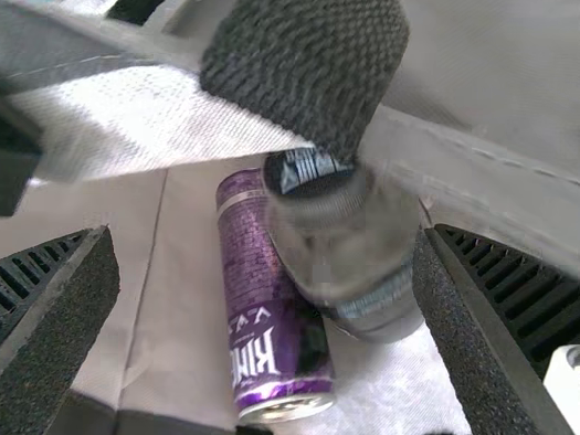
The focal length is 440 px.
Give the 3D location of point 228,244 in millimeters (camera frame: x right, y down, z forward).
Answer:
(-39, 17, 276)

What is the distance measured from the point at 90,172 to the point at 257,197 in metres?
0.182

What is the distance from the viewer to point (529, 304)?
8.1cm

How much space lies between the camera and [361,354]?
0.920 ft

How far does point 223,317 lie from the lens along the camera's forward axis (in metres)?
0.259

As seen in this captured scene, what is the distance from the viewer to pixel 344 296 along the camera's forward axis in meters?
0.200

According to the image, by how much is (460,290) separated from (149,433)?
190 mm

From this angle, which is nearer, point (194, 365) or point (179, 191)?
point (194, 365)

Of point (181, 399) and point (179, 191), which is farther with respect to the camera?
point (179, 191)

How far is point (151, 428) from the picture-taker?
21.8cm

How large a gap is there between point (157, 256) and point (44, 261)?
0.176 meters

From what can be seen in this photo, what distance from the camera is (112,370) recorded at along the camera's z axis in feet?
0.735

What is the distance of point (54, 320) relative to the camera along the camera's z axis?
8.3cm

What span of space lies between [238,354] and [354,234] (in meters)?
0.102

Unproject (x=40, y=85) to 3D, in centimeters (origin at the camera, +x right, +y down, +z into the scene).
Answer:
(-5.3, -2.8, 9.2)

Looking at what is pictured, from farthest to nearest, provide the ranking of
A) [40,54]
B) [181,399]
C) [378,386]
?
[378,386], [181,399], [40,54]

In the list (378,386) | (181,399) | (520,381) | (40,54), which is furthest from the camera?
(378,386)

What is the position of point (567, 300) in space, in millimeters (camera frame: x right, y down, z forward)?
(51, 15, 79)

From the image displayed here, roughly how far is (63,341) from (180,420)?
161 millimetres

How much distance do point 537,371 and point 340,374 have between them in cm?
22.6

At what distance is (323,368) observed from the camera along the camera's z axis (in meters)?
0.234

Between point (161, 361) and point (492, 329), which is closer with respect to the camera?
point (492, 329)

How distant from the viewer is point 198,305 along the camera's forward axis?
0.259 meters
